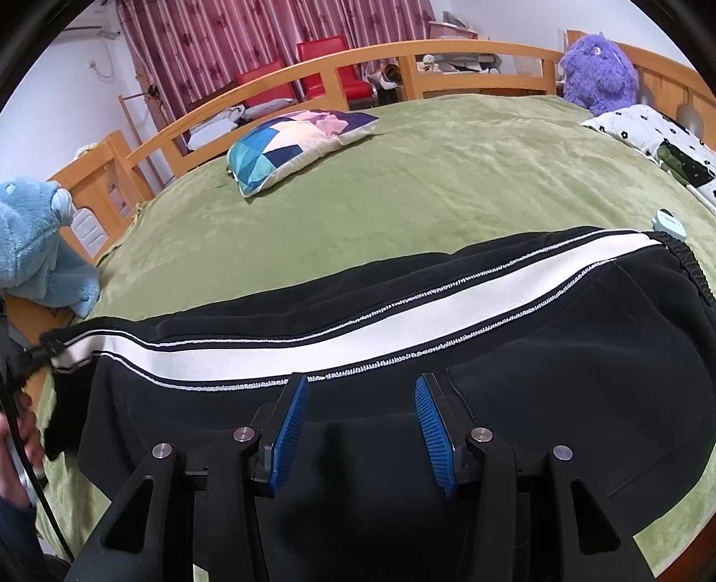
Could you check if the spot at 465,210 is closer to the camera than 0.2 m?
No
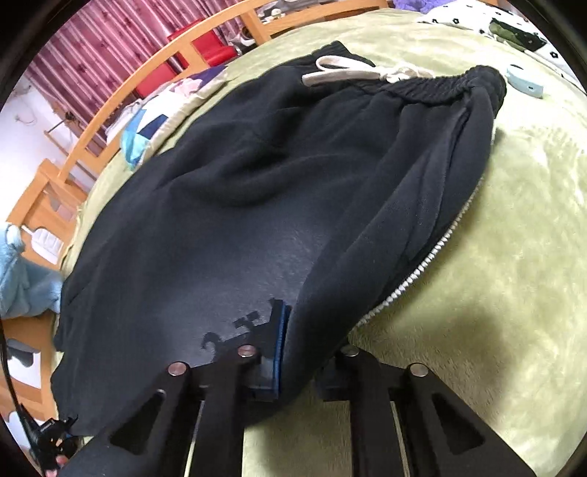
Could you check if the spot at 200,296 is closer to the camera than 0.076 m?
No
